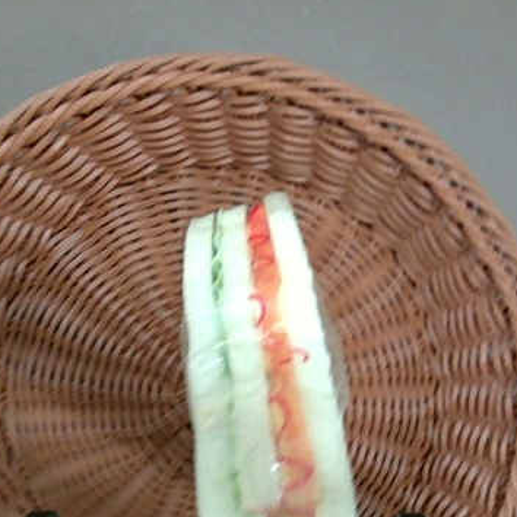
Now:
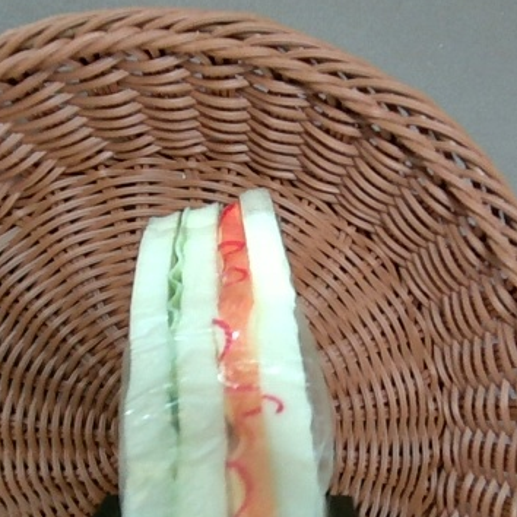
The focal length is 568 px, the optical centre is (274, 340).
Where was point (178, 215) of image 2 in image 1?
[214, 215]
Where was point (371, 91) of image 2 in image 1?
[366, 112]
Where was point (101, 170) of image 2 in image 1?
[148, 180]
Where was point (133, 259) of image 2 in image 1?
[178, 252]
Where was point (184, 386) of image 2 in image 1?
[232, 345]
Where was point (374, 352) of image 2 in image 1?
[376, 323]
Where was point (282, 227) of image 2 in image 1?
[298, 222]
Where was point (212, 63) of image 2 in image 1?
[239, 95]
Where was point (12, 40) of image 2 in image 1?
[84, 83]
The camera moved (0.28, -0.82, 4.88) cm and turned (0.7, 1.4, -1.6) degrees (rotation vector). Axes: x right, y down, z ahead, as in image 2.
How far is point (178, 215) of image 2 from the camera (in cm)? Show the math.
In image 1: (214, 215)
Lens distortion: small
Without the rotation = (214, 215) rotated by (-0.7, -1.4, 1.6) degrees = (204, 220)
Parallax in x = 204 - 178 = 26 px
Pixels from centre = 204 - 274 = -70 px
Depth = (focal length * move right - pixels from centre * move ahead) / parallax = (568 * 0.28 - (-70) * 4.88) / 26 = (159.04 - (-341.6)) / 26 = 500.64 / 26 = 19.3 cm
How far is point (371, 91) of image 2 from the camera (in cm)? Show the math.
In image 1: (366, 112)
Lens distortion: small
Without the rotation = (366, 112) rotated by (-0.7, -1.4, 1.6) degrees = (358, 123)
Parallax in y = 123 - 91 = 32 px
Pixels from centre = 123 - 340 = -217 px
Depth = (focal length * move down - pixels from centre * move ahead) / parallax = (568 * (-0.82) - (-217) * 4.88) / 32 = (-465.76 - (-1058.96)) / 32 = 593.2 / 32 = 18.5 cm
